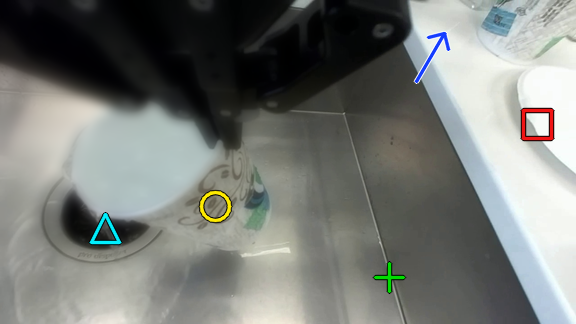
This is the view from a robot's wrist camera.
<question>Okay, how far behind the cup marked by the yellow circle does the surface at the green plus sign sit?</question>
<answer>163 millimeters</answer>
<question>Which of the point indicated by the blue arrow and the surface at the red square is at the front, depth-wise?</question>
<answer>the surface at the red square</answer>
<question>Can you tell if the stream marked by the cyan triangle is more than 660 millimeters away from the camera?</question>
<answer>no</answer>
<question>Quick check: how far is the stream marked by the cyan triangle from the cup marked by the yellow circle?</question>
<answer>196 millimeters</answer>
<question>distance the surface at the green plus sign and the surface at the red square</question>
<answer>193 millimeters</answer>
